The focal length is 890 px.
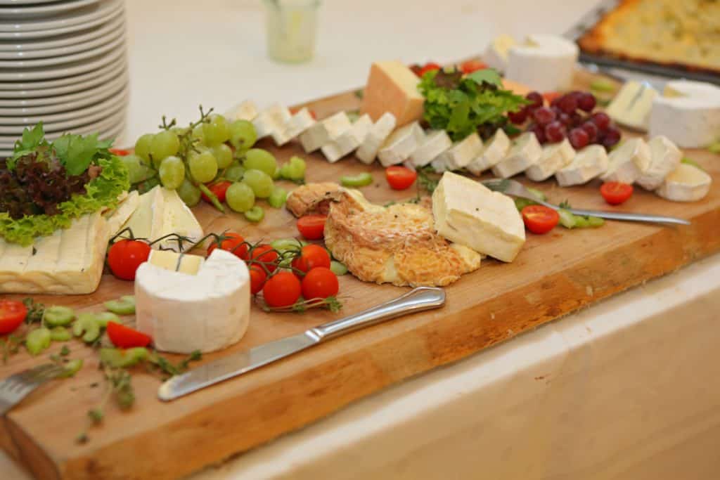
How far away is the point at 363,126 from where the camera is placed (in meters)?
2.55

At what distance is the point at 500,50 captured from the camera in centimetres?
325

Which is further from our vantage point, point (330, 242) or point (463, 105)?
point (463, 105)

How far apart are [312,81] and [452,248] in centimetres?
148

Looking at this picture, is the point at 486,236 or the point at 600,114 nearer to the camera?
the point at 486,236

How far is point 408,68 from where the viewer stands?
2.84 meters

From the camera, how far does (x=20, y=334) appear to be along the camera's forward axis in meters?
1.65

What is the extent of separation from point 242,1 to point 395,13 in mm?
703

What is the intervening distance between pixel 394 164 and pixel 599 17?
179 cm

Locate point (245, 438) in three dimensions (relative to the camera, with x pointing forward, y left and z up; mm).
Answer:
(1531, 199, -343)

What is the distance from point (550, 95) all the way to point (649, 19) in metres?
1.12

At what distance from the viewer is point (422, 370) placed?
5.77ft

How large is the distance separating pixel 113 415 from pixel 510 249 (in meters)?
0.97

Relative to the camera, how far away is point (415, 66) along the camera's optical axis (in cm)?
287

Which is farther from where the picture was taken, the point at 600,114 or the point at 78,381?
the point at 600,114

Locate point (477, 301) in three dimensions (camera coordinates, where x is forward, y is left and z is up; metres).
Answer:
(1.88, -0.25, -0.13)

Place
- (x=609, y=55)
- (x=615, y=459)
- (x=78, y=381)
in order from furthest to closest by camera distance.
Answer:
(x=609, y=55) → (x=615, y=459) → (x=78, y=381)

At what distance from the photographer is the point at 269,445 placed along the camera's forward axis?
159 centimetres

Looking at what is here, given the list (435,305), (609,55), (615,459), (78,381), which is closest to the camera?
(78,381)

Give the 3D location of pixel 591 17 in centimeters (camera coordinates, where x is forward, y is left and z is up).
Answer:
(391, -102, 98)

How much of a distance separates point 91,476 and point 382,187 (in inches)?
50.1

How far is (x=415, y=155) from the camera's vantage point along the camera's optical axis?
2.49m

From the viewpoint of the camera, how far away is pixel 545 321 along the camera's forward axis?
1979 millimetres
